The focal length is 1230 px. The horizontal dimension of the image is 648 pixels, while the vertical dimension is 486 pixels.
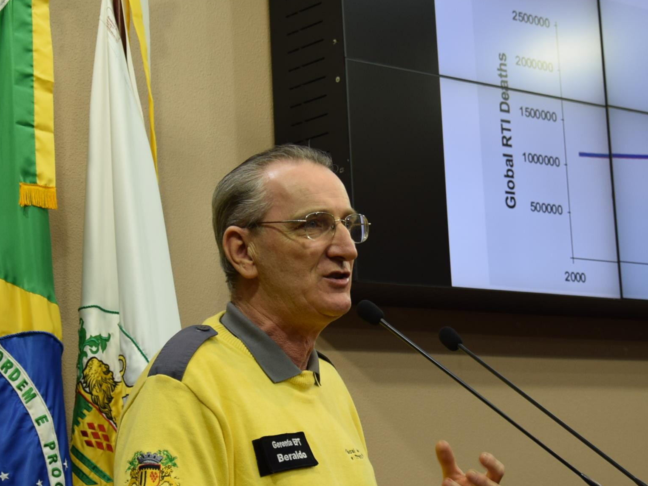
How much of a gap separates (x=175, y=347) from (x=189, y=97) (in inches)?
64.3

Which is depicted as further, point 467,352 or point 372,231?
point 372,231

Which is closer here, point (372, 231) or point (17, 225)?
point (17, 225)

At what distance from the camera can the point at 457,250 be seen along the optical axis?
11.1ft

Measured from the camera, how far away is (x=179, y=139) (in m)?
3.34

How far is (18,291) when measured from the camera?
105 inches

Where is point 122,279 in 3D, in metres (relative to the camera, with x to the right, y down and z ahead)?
(-0.46, 0.08, 2.83)

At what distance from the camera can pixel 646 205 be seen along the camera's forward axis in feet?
12.9

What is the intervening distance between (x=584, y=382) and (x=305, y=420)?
88.0 inches

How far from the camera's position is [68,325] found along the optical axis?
118 inches

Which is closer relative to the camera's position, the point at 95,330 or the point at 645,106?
the point at 95,330

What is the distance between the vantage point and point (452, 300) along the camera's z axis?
11.5 ft

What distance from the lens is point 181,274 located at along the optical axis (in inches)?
128

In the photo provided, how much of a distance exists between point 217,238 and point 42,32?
0.98 meters

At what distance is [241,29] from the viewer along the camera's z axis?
11.5 ft

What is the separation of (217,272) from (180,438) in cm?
162

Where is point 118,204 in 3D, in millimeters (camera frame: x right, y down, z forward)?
(-471, -89, 2869)

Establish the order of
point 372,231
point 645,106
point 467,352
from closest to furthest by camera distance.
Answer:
point 467,352 → point 372,231 → point 645,106

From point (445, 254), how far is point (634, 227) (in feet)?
2.70

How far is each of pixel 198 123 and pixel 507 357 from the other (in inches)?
46.7

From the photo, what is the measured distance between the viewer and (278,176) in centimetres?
206

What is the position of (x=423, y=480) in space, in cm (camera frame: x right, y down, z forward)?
(29, 69, 354)

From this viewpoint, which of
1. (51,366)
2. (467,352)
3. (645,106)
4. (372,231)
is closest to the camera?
(467,352)
